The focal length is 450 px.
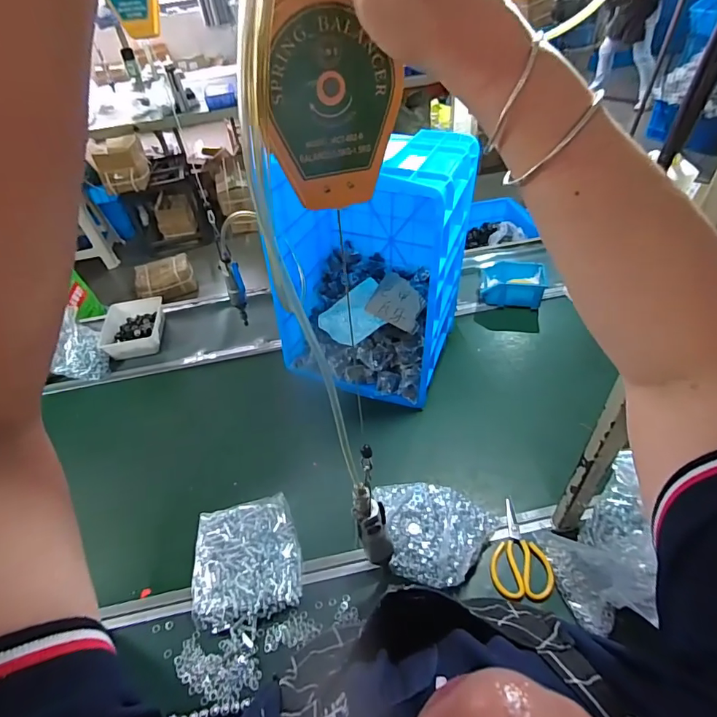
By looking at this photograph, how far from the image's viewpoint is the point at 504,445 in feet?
3.35

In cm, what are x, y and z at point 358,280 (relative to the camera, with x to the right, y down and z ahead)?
(-0.1, -20.2, 115.0)

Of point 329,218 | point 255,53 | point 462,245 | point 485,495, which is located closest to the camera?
point 255,53

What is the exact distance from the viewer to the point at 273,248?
999mm

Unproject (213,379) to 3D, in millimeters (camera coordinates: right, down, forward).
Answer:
(-417, 60, 1281)

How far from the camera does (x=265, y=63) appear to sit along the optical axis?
0.814ft

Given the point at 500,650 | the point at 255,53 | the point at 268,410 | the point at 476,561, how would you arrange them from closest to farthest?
the point at 255,53
the point at 500,650
the point at 476,561
the point at 268,410

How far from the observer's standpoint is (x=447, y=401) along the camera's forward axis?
108.6 cm

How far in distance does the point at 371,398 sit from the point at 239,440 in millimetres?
420

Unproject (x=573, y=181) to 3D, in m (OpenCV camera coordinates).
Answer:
(0.110, -0.091, 0.228)

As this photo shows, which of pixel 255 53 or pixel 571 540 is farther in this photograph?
pixel 571 540

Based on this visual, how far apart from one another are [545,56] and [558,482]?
88.9 cm

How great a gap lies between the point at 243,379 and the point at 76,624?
1.15m

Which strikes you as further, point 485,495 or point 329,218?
point 329,218

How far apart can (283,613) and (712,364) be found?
78.9cm

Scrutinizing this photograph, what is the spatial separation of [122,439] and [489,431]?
3.102ft

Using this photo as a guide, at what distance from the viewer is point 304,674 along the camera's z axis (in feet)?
0.97

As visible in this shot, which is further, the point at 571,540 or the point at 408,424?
the point at 408,424

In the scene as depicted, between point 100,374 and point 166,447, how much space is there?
0.895ft

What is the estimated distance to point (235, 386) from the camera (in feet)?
4.18

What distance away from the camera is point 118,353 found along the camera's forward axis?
1285mm

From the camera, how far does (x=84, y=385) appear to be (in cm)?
121.5

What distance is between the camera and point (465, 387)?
3.570 ft
